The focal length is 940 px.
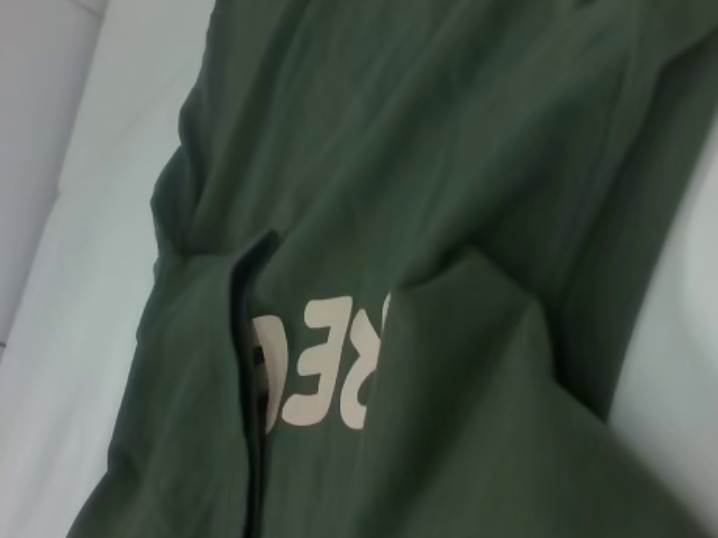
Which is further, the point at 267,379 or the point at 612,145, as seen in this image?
the point at 267,379

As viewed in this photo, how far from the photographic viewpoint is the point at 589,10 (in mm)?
310

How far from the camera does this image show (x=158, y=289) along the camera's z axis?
0.506m

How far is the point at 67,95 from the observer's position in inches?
41.17

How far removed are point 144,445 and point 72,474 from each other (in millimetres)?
174

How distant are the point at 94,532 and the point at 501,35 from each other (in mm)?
292

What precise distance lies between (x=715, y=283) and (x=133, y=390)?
1.060 feet

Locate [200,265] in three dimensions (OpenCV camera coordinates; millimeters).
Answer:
(-82, -2, 488)

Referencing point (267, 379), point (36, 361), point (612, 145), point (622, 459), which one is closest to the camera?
point (622, 459)

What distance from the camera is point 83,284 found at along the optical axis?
0.757m

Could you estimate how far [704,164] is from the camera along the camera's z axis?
25.4cm

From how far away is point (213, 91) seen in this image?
622 mm

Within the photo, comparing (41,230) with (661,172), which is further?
(41,230)

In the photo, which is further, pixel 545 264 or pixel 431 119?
pixel 431 119

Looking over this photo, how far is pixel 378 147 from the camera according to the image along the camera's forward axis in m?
0.383

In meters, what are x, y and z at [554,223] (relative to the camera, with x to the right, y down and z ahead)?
(0.056, -0.013, 0.274)

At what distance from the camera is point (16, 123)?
39.63 inches

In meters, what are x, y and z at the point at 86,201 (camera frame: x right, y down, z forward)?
(-0.248, -0.061, 0.857)

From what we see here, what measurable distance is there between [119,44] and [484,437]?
800mm

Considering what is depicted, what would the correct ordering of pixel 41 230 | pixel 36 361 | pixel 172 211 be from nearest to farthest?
pixel 172 211 → pixel 36 361 → pixel 41 230

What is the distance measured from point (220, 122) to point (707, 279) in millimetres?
400

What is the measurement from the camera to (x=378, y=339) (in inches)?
13.74

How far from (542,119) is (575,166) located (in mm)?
24
